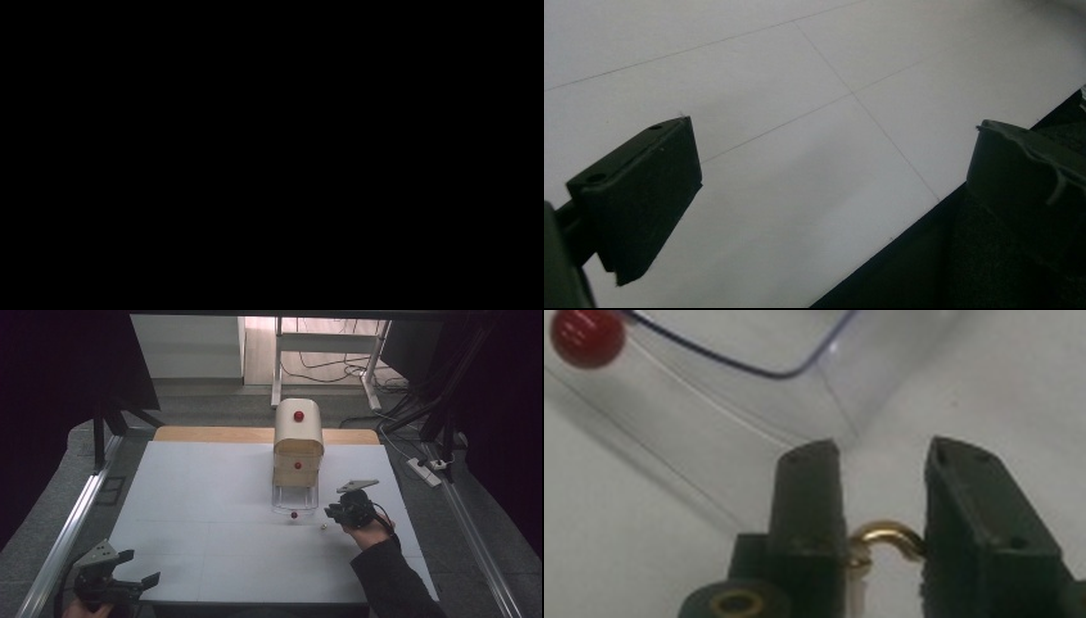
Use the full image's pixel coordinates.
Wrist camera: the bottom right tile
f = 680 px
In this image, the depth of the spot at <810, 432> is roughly 18 cm.
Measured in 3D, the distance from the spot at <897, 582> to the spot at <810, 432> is 5 cm.
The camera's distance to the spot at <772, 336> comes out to 19 cm.
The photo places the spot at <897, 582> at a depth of 16 cm.
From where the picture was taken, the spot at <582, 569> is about 17 cm away.
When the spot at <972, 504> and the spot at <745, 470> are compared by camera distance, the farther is the spot at <745, 470>.
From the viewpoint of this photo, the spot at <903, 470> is 17 cm away.
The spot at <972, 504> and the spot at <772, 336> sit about 12 cm from each other.
